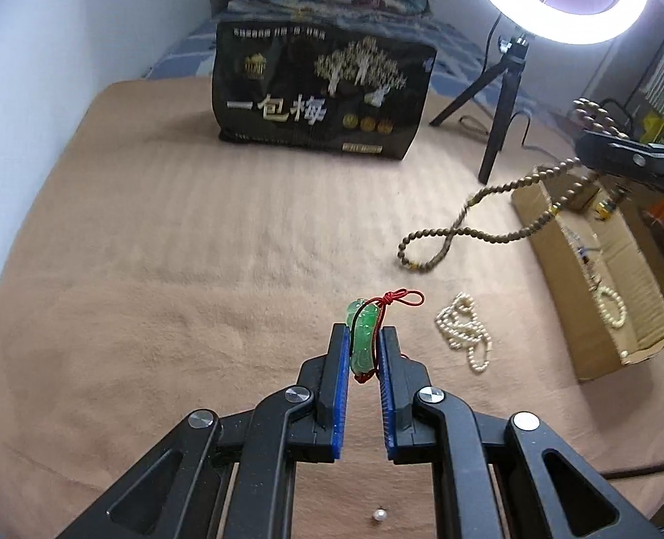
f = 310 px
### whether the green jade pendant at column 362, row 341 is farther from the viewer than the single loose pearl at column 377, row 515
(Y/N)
N

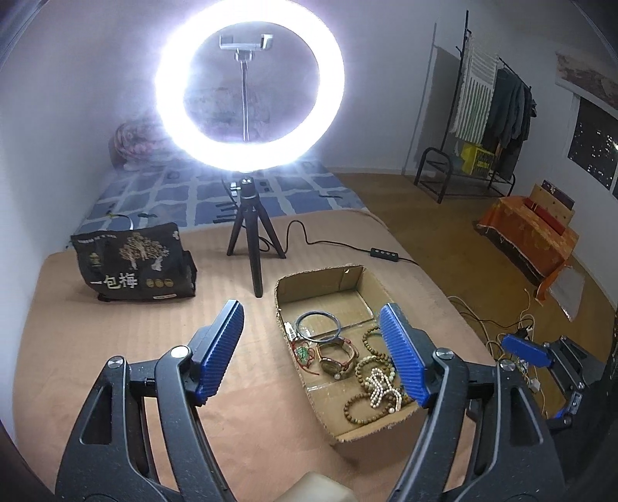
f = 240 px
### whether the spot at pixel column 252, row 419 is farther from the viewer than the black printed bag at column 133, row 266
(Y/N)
N

